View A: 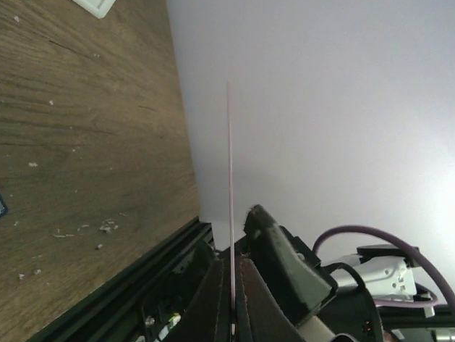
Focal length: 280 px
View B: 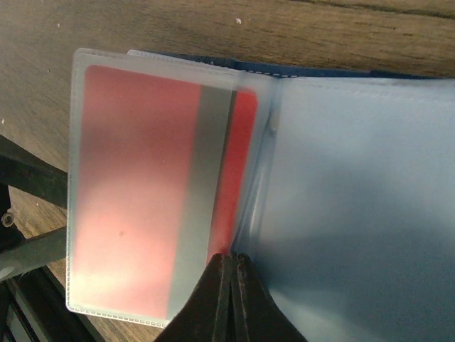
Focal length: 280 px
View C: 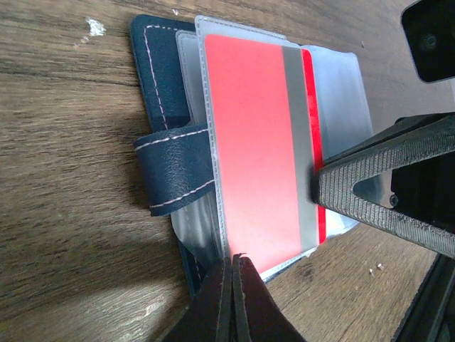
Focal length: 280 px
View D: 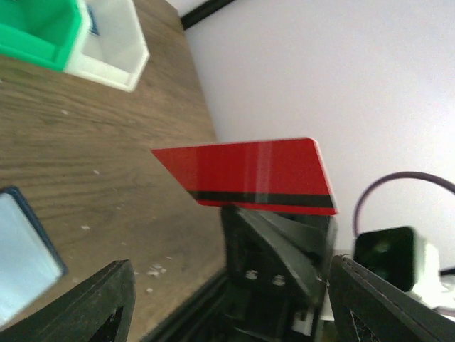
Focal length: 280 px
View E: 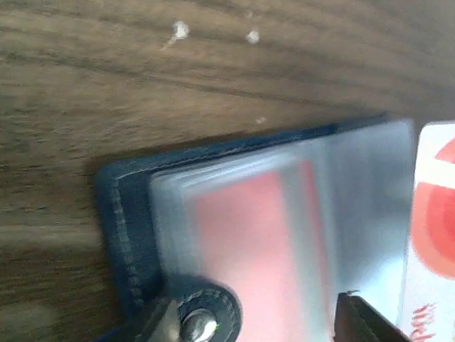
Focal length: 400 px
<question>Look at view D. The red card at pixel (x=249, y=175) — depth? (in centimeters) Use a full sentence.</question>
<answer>The red card at pixel (x=249, y=175) lies at roughly 13.3 cm from the camera.</answer>
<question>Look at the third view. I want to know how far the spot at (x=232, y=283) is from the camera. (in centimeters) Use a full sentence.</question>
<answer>The spot at (x=232, y=283) has a depth from the camera of 7.4 cm.</answer>
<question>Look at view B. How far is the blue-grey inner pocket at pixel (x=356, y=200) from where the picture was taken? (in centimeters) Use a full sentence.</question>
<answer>From the lens, the blue-grey inner pocket at pixel (x=356, y=200) is about 7.2 cm away.</answer>
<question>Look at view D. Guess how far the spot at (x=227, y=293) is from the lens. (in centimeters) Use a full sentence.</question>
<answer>Looking through the camera, the spot at (x=227, y=293) is about 21.1 cm away.</answer>
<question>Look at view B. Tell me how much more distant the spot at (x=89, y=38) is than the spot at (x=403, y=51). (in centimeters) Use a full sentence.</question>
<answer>Taking the spot at (x=403, y=51) as the reference, the spot at (x=89, y=38) is farther away by 8.2 cm.</answer>
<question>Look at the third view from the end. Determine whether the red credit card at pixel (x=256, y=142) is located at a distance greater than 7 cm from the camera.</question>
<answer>yep</answer>
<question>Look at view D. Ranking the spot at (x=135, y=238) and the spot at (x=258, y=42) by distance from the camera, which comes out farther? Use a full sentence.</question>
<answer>Of the spot at (x=135, y=238) and the spot at (x=258, y=42), the more remote from the camera is the spot at (x=258, y=42).</answer>
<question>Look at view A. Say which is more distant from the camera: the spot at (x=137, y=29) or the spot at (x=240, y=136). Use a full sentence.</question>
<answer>Of the spot at (x=137, y=29) and the spot at (x=240, y=136), the more remote from the camera is the spot at (x=240, y=136).</answer>
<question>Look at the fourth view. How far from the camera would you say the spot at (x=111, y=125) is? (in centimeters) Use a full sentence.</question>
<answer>Measured from the camera, the spot at (x=111, y=125) is 42.7 cm away.</answer>
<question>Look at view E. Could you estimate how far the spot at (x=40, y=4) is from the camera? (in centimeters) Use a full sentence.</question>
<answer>The picture puts the spot at (x=40, y=4) at a depth of 9.6 cm.</answer>
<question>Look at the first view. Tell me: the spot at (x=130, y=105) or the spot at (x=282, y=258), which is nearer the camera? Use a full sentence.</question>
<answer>Of the spot at (x=130, y=105) and the spot at (x=282, y=258), the lower depth value goes to the spot at (x=282, y=258).</answer>
